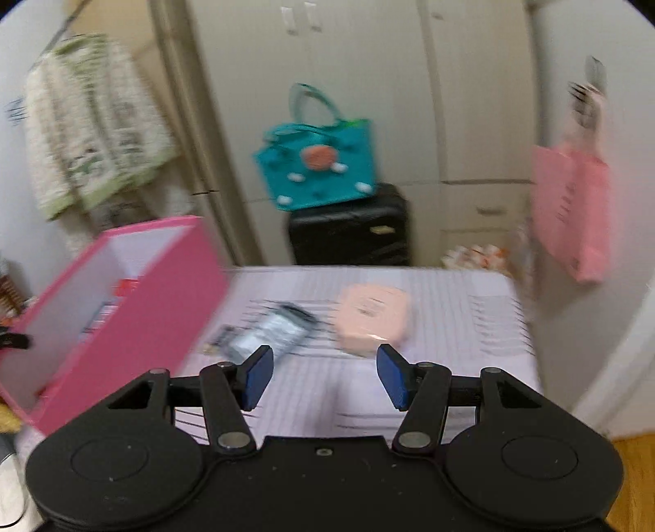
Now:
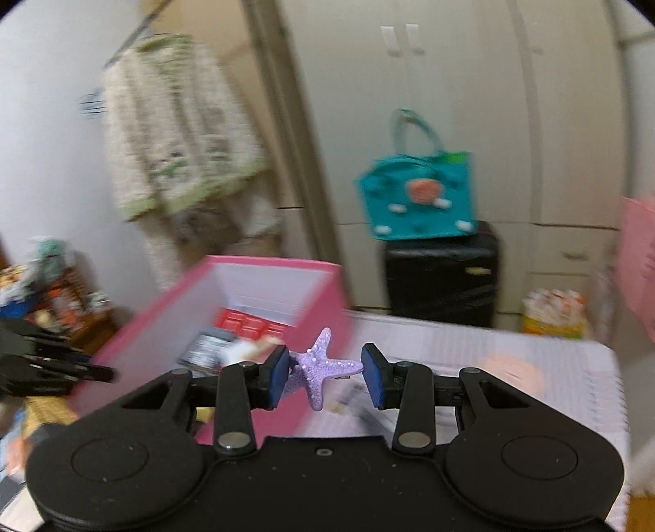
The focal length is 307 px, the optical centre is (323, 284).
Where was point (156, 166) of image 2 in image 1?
[73, 164]
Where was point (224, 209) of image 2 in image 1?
[142, 201]
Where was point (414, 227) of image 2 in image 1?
[314, 194]
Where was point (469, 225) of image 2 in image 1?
[368, 187]
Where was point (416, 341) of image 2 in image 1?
[288, 284]
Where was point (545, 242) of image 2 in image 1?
[456, 199]
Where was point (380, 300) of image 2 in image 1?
hidden
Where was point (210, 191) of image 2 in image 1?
[123, 183]
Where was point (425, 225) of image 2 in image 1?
[325, 191]
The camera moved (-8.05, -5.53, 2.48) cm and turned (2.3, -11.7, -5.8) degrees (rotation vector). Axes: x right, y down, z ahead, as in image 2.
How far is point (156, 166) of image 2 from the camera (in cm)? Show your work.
Match in image 1: (73, 164)
Lens distortion: too large to triangulate
Depth by eye ≈ 83.1 cm
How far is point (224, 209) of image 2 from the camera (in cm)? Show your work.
Match in image 1: (142, 201)
Lens distortion: too large to triangulate
Depth by eye ≈ 137.4 cm
